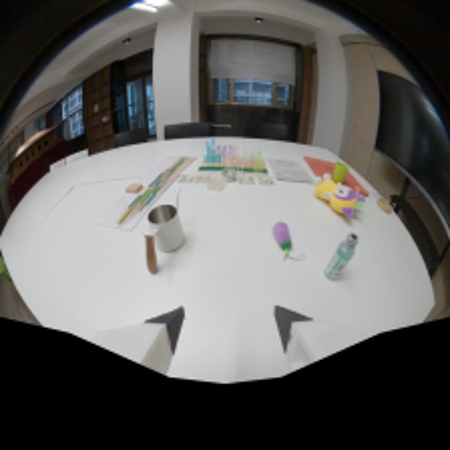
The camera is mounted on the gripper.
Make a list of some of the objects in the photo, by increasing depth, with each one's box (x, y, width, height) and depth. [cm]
1. clear green bottle: [323, 233, 35, 46], 27.5 cm
2. metal cup: [149, 205, 36, 48], 36.7 cm
3. purple eggplant toy: [273, 221, 18, 40], 40.1 cm
4. yellow purple plush toy: [315, 173, 51, 46], 48.4 cm
5. white paper sheet: [98, 157, 97, 74], 50.0 cm
6. small wooden block: [127, 183, 16, 10], 61.5 cm
7. green cup: [333, 163, 15, 20], 64.3 cm
8. white paper sheet: [267, 159, 46, 24], 75.2 cm
9. orange paper sheet: [303, 157, 67, 40], 83.6 cm
10. black chair: [165, 123, 46, 18], 152.3 cm
11. black chair: [243, 123, 46, 18], 159.1 cm
12. black chair: [115, 129, 34, 20], 168.4 cm

